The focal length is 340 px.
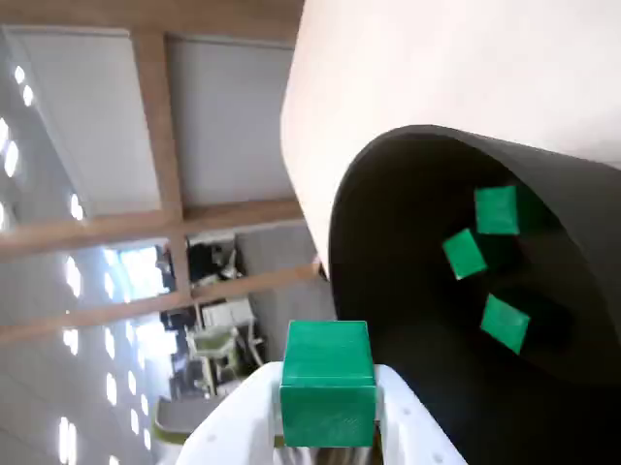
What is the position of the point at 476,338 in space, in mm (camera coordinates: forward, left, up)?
(195, -111, -48)

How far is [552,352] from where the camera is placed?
6.46 inches

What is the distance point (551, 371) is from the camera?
166 millimetres

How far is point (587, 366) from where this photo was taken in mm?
151

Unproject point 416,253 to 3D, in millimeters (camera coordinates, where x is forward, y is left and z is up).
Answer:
(201, -79, 1)

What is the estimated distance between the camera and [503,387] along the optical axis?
17.2 centimetres

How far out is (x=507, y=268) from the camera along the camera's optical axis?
179 mm

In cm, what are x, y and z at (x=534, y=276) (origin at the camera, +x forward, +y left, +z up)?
(16.8, -12.5, -1.1)

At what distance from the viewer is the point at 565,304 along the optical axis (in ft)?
0.52

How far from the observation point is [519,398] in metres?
0.16

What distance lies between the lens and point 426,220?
0.622ft

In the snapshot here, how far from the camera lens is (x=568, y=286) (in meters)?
0.15
